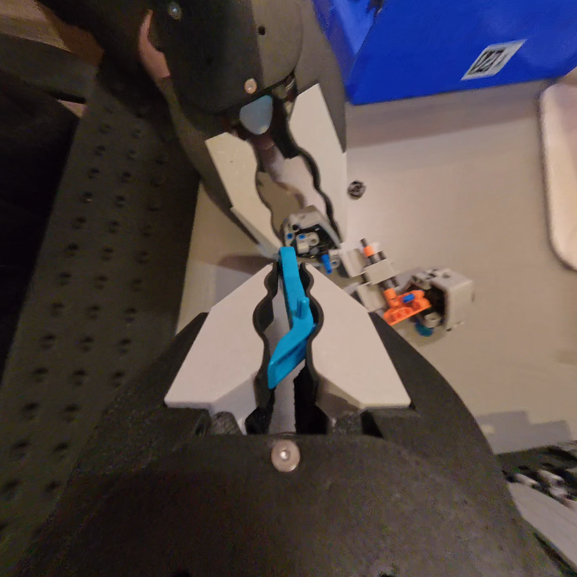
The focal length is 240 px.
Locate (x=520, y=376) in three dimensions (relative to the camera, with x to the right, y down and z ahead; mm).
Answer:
(191, 73, 199)

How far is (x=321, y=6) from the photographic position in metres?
0.233

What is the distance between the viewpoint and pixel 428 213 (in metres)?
0.230

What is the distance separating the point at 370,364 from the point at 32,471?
0.212 meters

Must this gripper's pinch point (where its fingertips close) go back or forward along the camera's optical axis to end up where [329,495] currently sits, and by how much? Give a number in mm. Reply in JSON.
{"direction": "back", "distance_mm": 108}

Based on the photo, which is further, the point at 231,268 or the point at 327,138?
the point at 231,268

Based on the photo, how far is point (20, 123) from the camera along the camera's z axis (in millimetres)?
169

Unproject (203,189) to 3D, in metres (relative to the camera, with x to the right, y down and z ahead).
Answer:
(-0.077, -0.090, 0.219)

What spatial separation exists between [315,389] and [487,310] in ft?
0.710

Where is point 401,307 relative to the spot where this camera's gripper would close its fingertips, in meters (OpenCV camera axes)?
(0.091, 0.030, 0.043)

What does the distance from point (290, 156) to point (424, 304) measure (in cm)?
14.8

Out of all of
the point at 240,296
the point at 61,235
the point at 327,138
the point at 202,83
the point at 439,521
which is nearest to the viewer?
the point at 439,521

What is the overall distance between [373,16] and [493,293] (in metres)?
0.342

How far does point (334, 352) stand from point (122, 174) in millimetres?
218

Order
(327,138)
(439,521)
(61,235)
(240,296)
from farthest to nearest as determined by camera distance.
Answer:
(61,235)
(327,138)
(240,296)
(439,521)

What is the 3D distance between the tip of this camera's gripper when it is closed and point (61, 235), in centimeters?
17.1

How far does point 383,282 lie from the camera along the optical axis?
19.9 centimetres

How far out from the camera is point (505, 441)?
0.187 m

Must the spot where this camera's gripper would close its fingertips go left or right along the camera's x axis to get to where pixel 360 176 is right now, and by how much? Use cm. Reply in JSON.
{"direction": "right", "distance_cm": 6.9}

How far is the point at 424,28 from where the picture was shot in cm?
19.0

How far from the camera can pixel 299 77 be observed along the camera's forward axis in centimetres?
13.5

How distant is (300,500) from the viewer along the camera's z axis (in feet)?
0.143

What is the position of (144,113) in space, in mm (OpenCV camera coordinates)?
(-124, -151, 209)

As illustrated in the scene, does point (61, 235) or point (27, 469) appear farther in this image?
point (61, 235)

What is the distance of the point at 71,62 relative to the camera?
37.9 cm

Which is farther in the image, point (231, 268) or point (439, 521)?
point (231, 268)

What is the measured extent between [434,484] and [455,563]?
10mm
